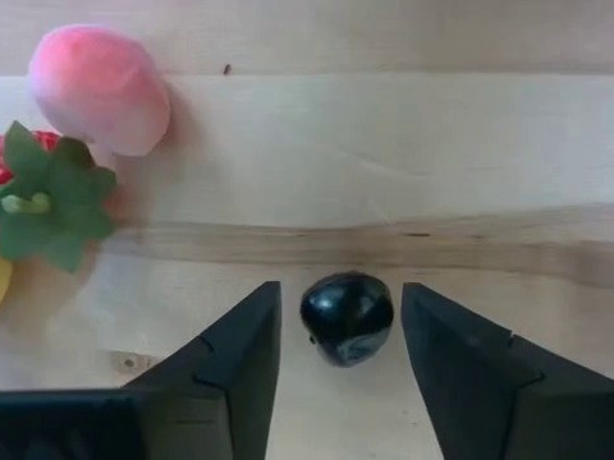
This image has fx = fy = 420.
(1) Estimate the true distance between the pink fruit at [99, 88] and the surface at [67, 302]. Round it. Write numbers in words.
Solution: Eight centimetres
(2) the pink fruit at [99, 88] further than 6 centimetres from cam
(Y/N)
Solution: Y
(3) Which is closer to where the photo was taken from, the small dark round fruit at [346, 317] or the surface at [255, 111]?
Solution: The small dark round fruit at [346, 317]
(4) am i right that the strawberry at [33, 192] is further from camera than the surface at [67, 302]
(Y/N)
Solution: N
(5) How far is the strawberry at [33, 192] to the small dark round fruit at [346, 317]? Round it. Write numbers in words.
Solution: Ten centimetres
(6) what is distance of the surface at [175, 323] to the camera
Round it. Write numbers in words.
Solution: Fifteen centimetres
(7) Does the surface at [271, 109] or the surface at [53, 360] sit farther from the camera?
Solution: The surface at [53, 360]
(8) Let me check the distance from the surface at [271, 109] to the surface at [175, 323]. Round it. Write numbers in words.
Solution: Eight centimetres
